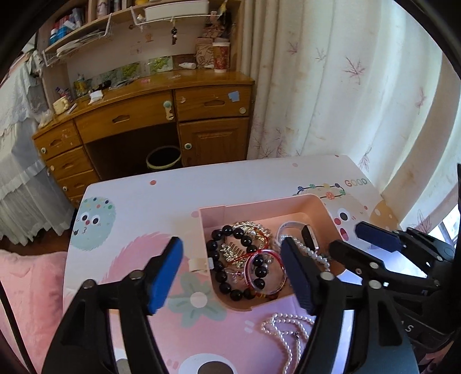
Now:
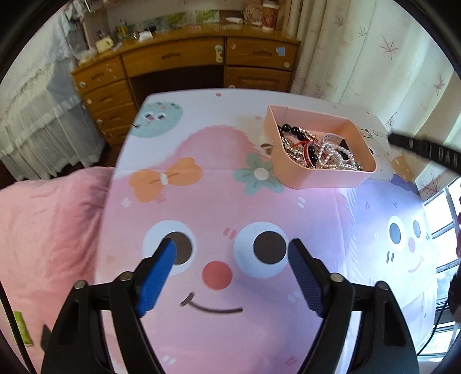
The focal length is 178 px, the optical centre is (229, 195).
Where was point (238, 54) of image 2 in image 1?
[189, 108]
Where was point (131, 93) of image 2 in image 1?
[89, 160]
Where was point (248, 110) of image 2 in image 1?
[184, 204]
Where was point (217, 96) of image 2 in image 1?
[152, 184]
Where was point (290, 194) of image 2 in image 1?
[235, 319]
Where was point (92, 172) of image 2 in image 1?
[56, 259]
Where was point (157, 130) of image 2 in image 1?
[91, 240]
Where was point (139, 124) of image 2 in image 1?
[77, 229]
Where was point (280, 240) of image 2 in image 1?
[226, 368]
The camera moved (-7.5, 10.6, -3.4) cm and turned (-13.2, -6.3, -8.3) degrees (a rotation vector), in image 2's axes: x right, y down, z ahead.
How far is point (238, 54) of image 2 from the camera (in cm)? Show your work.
Match in image 1: (189, 108)
Lens distortion: too large to triangulate
Depth by eye ≈ 61.1 cm
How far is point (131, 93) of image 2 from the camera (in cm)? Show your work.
Match in image 1: (89, 160)
Lens distortion: too large to triangulate
Depth by eye ≈ 71.6 cm
